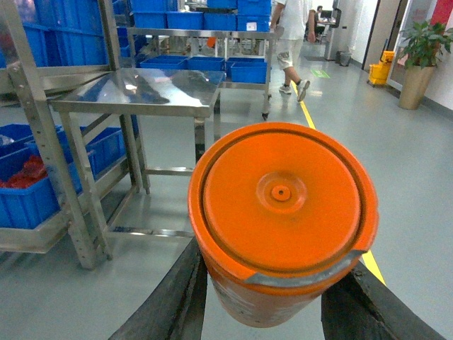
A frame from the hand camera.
I'm wondering whether the orange cap is less wide than 2 centimeters. Return a boolean.
=> false
Camera-to-orange cap range?
=> Roughly 6.5 centimeters.
